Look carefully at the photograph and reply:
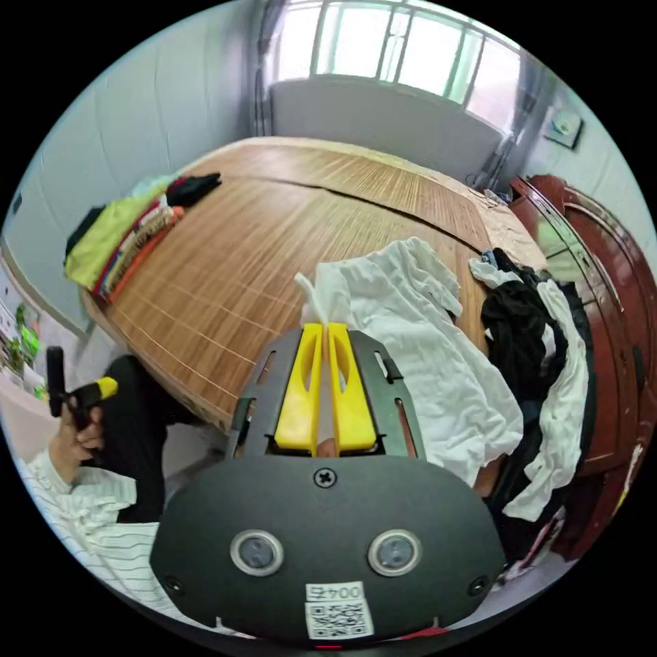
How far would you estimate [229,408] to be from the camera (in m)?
0.316

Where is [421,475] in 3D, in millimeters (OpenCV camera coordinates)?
(27, 41, 43)

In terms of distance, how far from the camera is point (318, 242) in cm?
51.5

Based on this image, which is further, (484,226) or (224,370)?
(484,226)

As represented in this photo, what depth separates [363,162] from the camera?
0.902 metres

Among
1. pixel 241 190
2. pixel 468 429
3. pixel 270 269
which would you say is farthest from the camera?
pixel 241 190

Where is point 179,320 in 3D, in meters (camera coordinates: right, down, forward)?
(-0.367, -0.030, 0.381)

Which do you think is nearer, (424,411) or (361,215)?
(424,411)

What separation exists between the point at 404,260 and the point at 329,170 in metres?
0.736

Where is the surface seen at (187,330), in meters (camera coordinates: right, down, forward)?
(-0.332, -0.005, 0.373)

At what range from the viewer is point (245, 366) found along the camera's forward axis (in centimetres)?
35.3

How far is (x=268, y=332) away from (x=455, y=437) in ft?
1.457

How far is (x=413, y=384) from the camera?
36.6 centimetres

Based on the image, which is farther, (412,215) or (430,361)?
(412,215)

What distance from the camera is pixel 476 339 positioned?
444 millimetres

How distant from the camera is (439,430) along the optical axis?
0.317 meters

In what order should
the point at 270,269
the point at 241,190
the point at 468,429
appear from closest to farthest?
1. the point at 468,429
2. the point at 270,269
3. the point at 241,190

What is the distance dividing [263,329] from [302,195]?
1.920 feet

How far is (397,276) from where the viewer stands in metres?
0.466

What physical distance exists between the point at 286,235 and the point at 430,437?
0.629 m

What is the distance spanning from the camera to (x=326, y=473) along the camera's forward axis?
46 mm

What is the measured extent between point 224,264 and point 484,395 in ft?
2.365

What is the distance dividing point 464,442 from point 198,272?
759 millimetres
